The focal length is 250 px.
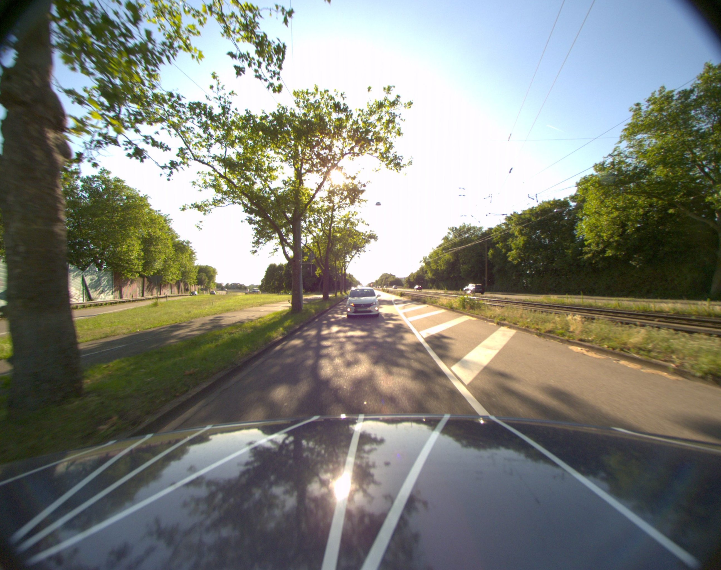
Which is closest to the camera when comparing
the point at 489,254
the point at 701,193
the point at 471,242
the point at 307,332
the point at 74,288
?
the point at 307,332

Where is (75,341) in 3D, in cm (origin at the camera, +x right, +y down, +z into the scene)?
(-1062, 200, 940)

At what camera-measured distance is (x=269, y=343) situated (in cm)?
689

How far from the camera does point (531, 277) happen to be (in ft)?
136

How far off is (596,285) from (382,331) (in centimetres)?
3434

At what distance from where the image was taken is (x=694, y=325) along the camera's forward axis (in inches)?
358

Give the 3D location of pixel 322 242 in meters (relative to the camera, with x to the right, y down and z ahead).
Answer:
(-3.80, -4.38, 24.70)

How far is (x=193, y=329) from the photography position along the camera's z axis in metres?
11.3

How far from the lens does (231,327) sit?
11.8 metres

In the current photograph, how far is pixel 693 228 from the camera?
820 inches

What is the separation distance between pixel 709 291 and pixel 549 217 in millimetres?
20332

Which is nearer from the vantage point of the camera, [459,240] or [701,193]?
[701,193]

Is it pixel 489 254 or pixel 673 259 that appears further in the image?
pixel 489 254

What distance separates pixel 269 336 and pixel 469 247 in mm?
62750

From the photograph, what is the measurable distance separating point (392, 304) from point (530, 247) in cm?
3023

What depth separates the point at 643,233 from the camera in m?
24.0

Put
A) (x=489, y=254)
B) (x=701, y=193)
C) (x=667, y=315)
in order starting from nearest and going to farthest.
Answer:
(x=667, y=315), (x=701, y=193), (x=489, y=254)

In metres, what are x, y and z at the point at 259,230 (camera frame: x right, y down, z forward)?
(-8.75, -4.92, 21.73)

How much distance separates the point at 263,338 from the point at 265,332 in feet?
3.41

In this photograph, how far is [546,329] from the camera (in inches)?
307

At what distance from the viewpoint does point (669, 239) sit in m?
23.2

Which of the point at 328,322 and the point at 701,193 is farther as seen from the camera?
the point at 701,193

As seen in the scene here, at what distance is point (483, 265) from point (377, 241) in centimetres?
2783
